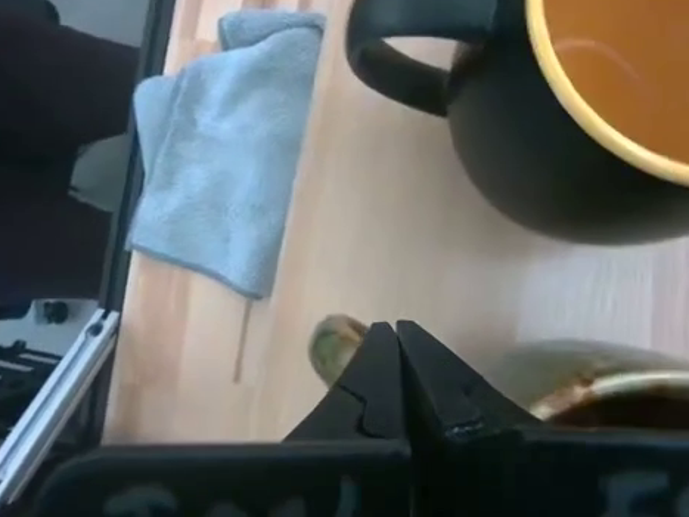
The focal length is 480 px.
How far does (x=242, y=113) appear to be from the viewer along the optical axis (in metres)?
0.335

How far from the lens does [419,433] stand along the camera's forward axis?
3.06 inches

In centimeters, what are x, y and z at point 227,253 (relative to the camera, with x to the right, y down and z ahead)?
(-8.4, -0.4, 34.3)

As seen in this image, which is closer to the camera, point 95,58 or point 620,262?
point 620,262

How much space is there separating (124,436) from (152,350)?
7.1 centimetres

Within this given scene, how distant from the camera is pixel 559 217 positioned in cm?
13.7

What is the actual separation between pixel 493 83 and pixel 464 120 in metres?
0.025

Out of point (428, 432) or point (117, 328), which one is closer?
point (428, 432)

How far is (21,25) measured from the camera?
2.192 feet

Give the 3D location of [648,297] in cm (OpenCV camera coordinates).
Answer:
(12.7, 1.6, 20.0)

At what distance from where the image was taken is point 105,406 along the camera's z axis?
36.8cm

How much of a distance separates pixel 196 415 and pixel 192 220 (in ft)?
0.480

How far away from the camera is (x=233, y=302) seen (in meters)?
0.357

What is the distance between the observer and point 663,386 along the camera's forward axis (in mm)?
95

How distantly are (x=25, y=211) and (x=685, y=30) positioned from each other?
0.769 meters

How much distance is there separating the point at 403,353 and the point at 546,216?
0.257 feet

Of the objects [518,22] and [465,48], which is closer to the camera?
[518,22]

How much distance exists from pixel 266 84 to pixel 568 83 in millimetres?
266

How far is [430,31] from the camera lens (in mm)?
124

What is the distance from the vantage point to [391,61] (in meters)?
0.149

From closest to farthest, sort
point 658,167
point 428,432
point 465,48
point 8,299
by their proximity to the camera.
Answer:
point 428,432
point 658,167
point 465,48
point 8,299

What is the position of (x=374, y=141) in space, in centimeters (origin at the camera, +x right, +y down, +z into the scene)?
(1.3, -5.2, 21.3)

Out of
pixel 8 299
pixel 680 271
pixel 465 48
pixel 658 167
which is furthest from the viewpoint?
pixel 8 299
